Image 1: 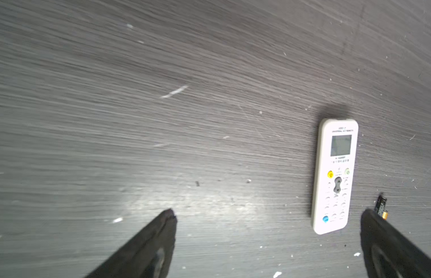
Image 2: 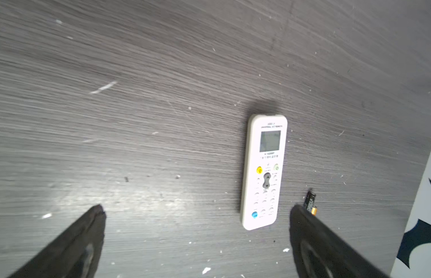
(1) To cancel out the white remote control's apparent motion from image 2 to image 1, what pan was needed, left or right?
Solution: Right
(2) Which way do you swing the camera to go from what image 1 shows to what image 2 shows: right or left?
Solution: Right
